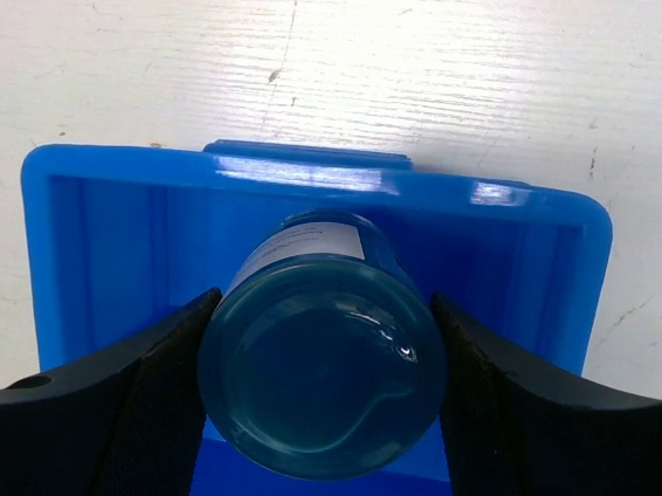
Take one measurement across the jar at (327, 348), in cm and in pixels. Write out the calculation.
Actual size ~ 6.1 cm
Edge pixels: (211, 420), (417, 293)
Size in the image = sqrt((417 - 211)**2 + (420 - 293)**2) = 242 px
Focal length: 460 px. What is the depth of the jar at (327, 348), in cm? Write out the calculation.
Depth = focal length * actual size / size in the image = 460 * 6.1 / 242 = 11.6 cm
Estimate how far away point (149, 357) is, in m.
0.091
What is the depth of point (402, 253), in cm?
22.9
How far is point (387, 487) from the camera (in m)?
0.247
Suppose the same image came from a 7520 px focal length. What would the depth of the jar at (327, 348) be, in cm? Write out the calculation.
Depth = focal length * actual size / size in the image = 7520 * 6.1 / 242 = 189.6 cm
